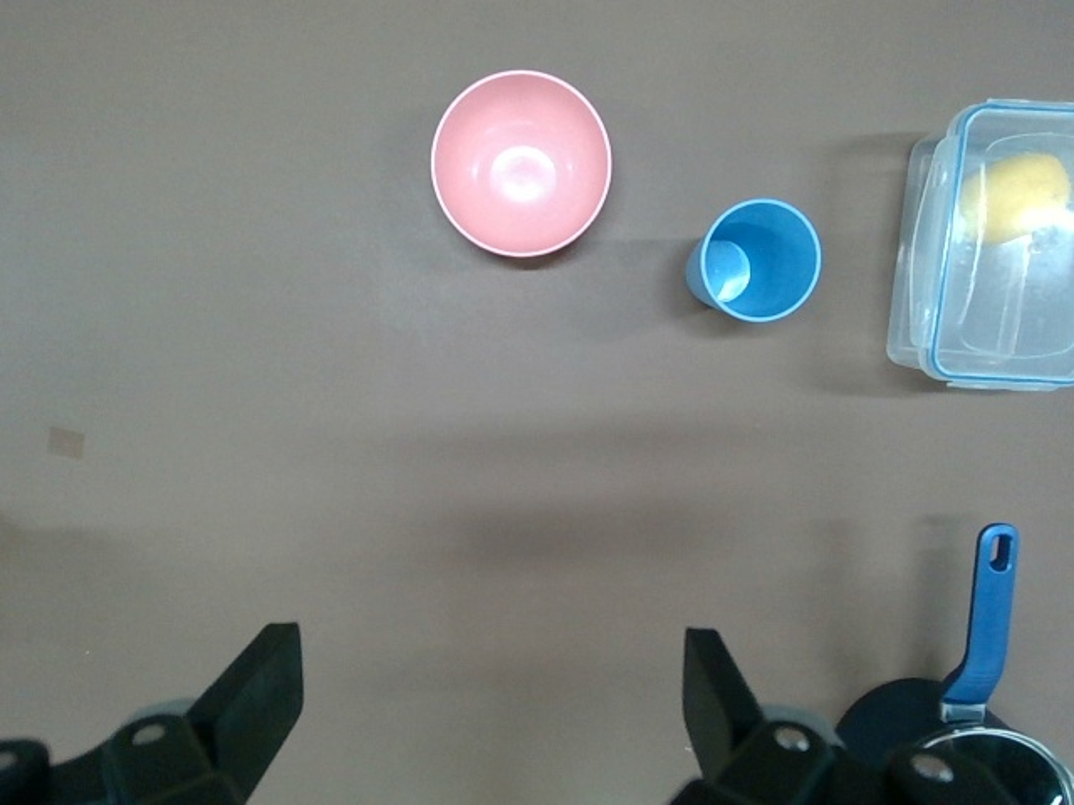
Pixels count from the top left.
Query: Planning a pinch grasp on the pink bowl at <521, 143>: how wide is it in mm?
Result: 136 mm.
Query: How much distance separates the camera from the pink bowl at <521, 143> in mm?
Result: 518 mm.
Query: How far apart, point to point, are the pink bowl at <521, 143> and the blue cup at <755, 267> in mm?
Result: 216 mm.
